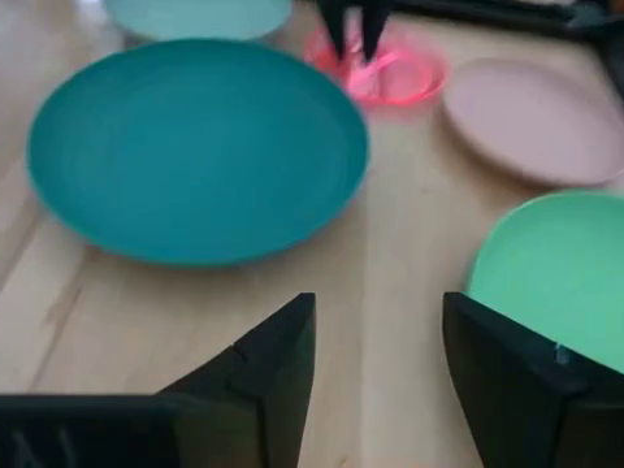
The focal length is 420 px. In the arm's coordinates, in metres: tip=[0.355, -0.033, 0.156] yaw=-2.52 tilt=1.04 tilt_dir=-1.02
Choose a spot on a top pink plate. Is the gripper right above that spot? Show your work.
Top pink plate: pixel (533, 122)
Spot straight below the gripper: (319, 449)
Gap right in the image ≈ 0.220 m
Gap up in the image ≈ 0.322 m
Image right, in the arm's axes = (cos(yaw), sin(yaw)) = (cos(-2.52), sin(-2.52)) = (-0.813, -0.582)
Image up, in the arm's axes = (-sin(yaw), cos(yaw)) = (0.582, -0.813)
Move = gap right × image right + gap up × image up = 0.220 × (-0.813, -0.582) + 0.322 × (0.582, -0.813) = (0.009, -0.390) m
New position = tip + move = (0.355, -0.033) + (0.009, -0.390) = (0.364, -0.423) m
Distance to move = √(0.009² + (-0.390)²) = 0.390 m
Lined up (within 0.02 m)? 0.390 ≥ 0.02, so no
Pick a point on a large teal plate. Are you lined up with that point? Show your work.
Large teal plate: pixel (198, 138)
Spot straight below the gripper: (319, 449)
Gap right in the image ≈ -0.115 m
Gap up in the image ≈ 0.242 m
Image right, in the arm's axes = (cos(yaw), sin(yaw)) = (cos(-2.52), sin(-2.52)) = (-0.813, -0.582)
Image up, in the arm's axes = (-sin(yaw), cos(yaw)) = (0.582, -0.813)
Move = gap right × image right + gap up × image up = -0.115 × (-0.813, -0.582) + 0.242 × (0.582, -0.813) = (0.234, -0.130) m
New position = tip + move = (0.355, -0.033) + (0.234, -0.130) = (0.589, -0.163) m
Distance to move = √(0.234² + (-0.130)²) = 0.268 m
Lined up (within 0.02 m)? 0.268 ≥ 0.02, so no
